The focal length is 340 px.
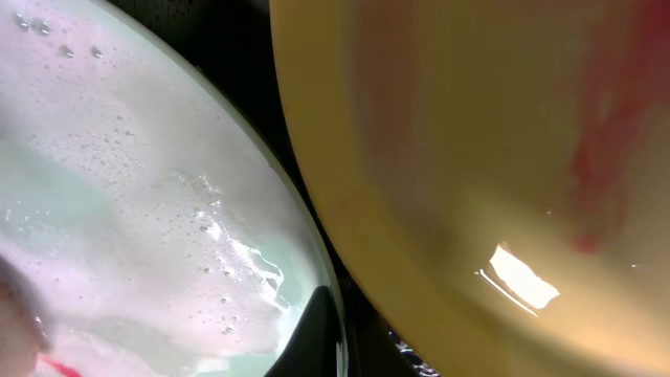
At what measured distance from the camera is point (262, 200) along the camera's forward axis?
84 millimetres

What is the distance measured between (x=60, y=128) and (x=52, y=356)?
0.087 metres

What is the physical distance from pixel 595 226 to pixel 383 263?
4.9 cm

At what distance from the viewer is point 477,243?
0.083 m

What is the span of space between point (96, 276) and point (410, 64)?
0.352 ft

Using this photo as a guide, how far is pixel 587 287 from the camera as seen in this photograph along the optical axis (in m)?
0.081

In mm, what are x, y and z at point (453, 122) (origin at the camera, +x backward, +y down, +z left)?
(-74, -14, -27)

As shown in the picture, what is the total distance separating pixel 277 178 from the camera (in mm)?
81

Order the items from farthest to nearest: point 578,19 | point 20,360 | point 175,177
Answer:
point 20,360, point 175,177, point 578,19

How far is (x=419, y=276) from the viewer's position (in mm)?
83

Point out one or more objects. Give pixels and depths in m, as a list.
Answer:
- yellow plate [471,157]: 0.076 m

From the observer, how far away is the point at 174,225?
0.302 feet

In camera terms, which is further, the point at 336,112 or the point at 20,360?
the point at 20,360

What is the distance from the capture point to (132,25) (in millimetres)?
74

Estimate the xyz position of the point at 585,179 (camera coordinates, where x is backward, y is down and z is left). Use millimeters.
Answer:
(-75, -2, -57)

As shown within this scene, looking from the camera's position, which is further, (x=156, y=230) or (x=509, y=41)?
(x=156, y=230)

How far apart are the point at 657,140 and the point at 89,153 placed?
0.131 meters

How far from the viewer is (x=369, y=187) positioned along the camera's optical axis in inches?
3.01
